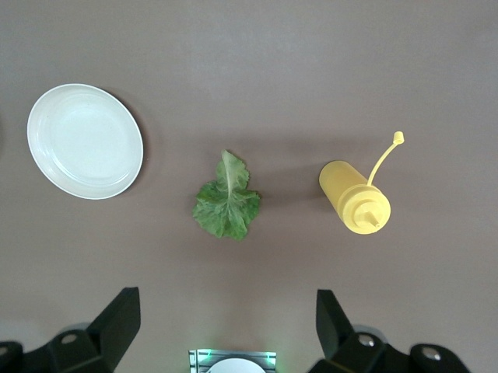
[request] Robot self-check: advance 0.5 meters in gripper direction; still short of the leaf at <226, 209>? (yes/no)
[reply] no
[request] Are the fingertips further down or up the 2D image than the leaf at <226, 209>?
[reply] In the 2D image, the fingertips appear further down.
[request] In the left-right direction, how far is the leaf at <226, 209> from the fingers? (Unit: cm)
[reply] Just about 3.1 centimeters left.
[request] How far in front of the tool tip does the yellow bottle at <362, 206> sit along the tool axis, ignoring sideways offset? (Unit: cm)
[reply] The yellow bottle at <362, 206>: 21.4 centimeters.
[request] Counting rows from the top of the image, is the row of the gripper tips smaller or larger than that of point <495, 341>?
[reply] The row number is smaller for the gripper tips.
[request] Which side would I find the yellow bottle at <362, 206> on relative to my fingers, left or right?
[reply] I'd say right.
